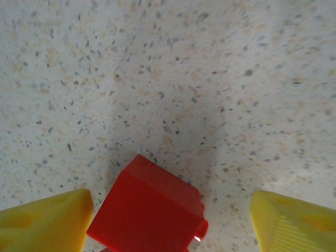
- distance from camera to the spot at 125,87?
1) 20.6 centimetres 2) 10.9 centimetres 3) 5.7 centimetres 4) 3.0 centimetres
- 2)
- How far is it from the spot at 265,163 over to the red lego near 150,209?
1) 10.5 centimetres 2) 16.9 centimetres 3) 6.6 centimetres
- 3)
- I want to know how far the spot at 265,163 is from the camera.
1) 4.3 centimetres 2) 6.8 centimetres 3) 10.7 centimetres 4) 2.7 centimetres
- 3)
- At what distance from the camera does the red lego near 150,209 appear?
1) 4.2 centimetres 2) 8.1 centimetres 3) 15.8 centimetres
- 2)
